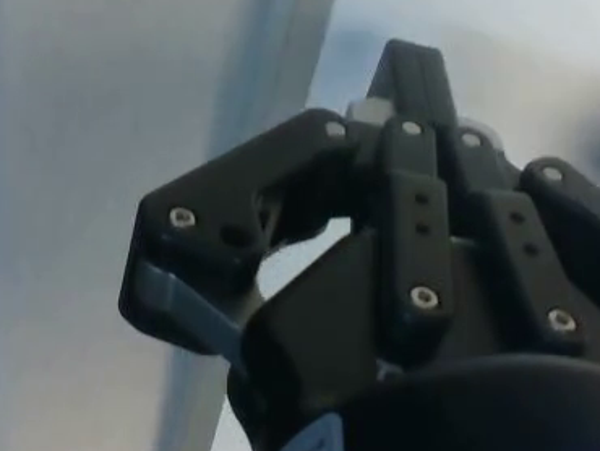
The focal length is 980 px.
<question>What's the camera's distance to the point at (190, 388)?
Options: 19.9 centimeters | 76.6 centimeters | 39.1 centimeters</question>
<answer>39.1 centimeters</answer>
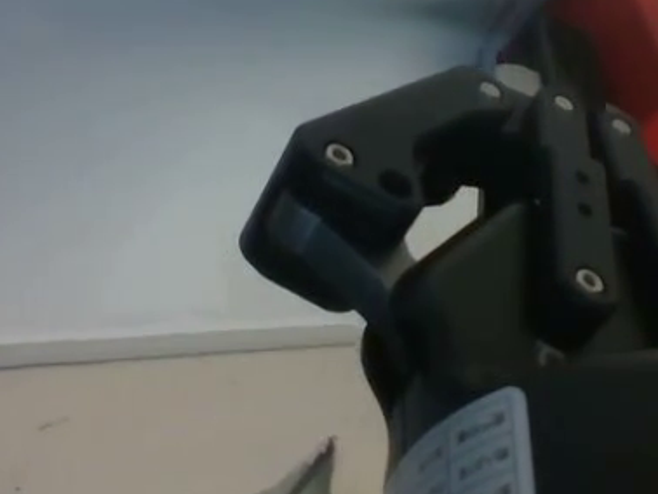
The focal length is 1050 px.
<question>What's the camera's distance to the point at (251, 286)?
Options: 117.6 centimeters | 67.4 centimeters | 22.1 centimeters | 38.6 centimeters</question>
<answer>38.6 centimeters</answer>
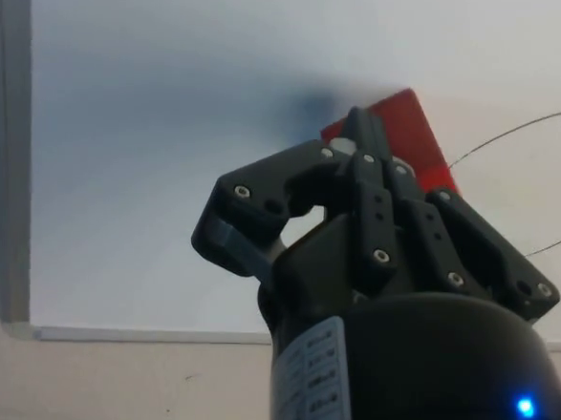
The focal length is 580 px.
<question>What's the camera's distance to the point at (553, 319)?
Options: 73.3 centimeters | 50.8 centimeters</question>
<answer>50.8 centimeters</answer>
